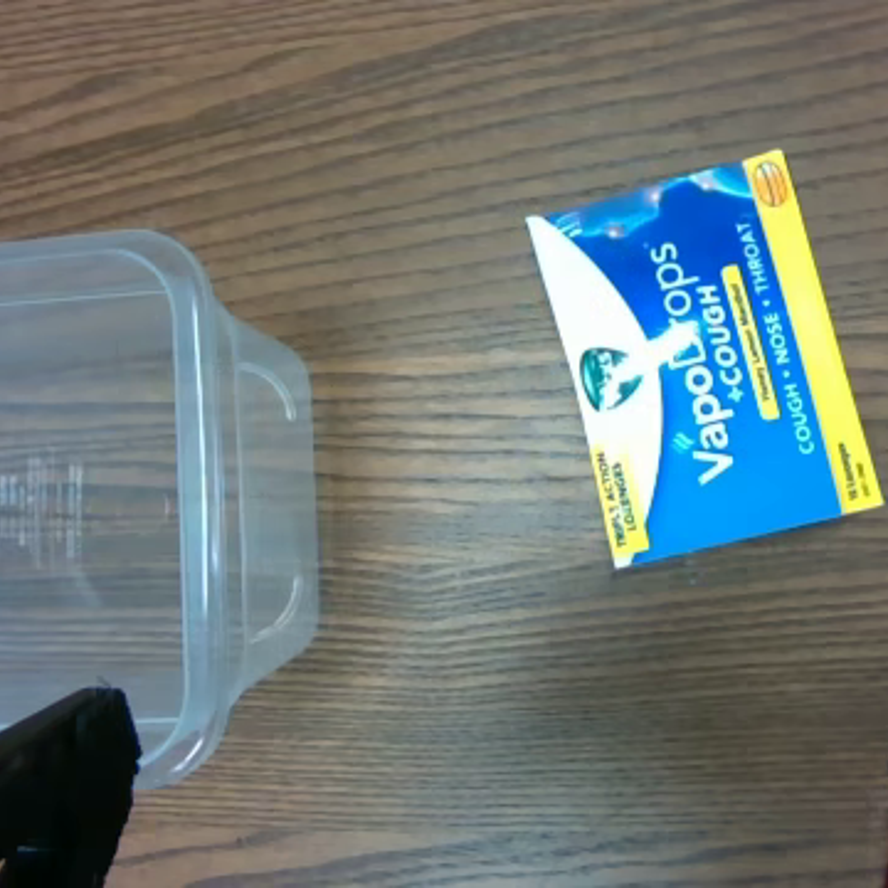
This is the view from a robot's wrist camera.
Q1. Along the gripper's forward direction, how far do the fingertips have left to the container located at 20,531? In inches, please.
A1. The container located at 20,531 is 7.3 in ahead.

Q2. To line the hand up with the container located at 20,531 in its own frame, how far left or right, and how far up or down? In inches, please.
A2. You'd move 7.2 in left and 3.3 in down.

